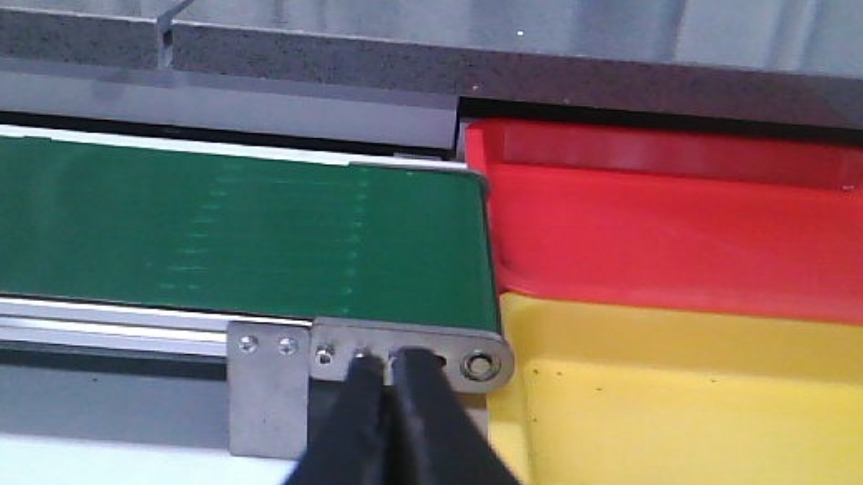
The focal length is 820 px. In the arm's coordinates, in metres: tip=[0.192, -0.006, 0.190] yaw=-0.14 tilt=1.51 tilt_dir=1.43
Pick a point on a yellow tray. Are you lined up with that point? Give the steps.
Yellow tray: at (731, 457)
Going straight down, the gripper lands: below the image
Offset right in the image ≈ 0.148 m
Offset up in the image ≈ 0.190 m
Image right, in the arm's axes = (cos(yaw), sin(yaw)) = (cos(-0.14), sin(-0.14)) = (0.990, -0.140)
Image up, in the arm's axes = (-sin(yaw), cos(yaw)) = (0.140, 0.990)
Move = offset right * image right + offset up * image up = 0.148 * (0.990, -0.140) + 0.190 * (0.140, 0.990) = (0.173, 0.167) m
New position = tip + move = (0.192, -0.006) + (0.173, 0.167) = (0.365, 0.161) m
Length of the move = sqrt(0.173^2 + 0.167^2) = 0.240 m
Lined up (within 0.02 m)? 0.240 >= 0.02, so no
